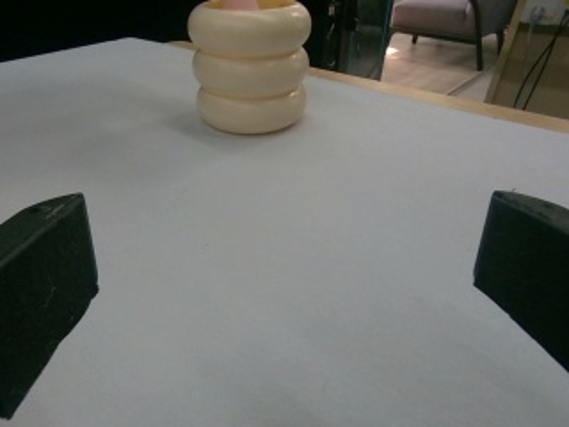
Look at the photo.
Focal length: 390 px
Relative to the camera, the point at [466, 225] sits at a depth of 0.241 metres.
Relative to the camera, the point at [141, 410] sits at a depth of 0.140 metres.
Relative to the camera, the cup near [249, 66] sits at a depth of 0.303 metres.
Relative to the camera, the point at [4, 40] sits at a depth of 0.740 metres.
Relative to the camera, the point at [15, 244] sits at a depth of 0.062 metres.
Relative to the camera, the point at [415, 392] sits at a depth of 0.151 metres.
